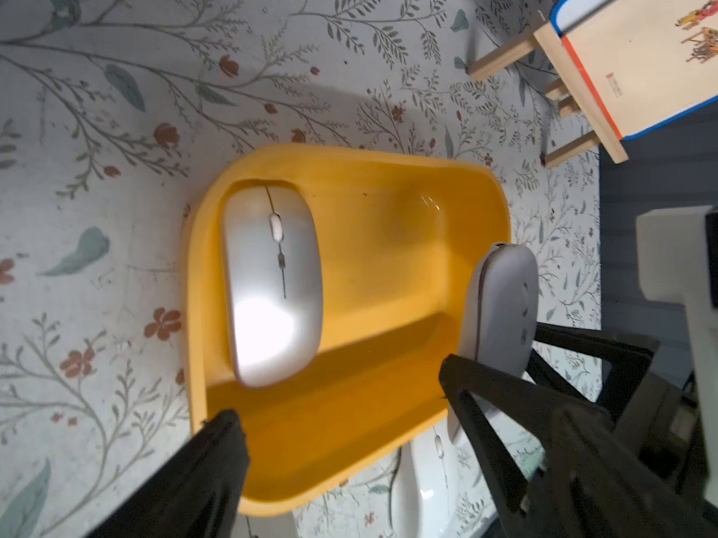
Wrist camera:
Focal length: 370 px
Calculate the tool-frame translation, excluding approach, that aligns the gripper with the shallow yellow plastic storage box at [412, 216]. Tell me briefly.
Shift 2 centimetres to the right and 5 centimetres down.
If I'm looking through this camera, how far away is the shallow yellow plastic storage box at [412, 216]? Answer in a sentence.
From the lens, the shallow yellow plastic storage box is about 31 centimetres away.
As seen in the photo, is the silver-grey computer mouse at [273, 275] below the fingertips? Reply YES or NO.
NO.
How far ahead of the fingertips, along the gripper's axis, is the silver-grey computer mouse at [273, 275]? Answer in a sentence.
The approach-axis offset between the TCP and the silver-grey computer mouse at [273, 275] is 10 centimetres.
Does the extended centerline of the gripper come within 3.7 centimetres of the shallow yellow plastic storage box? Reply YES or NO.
NO.
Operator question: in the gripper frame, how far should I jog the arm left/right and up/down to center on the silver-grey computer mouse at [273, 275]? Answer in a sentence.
It's 7 centimetres to the left and 3 centimetres down in the gripper's frame.
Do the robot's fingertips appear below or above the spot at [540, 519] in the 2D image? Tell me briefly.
The robot's fingertips appear above the spot at [540, 519] in the 2D image.
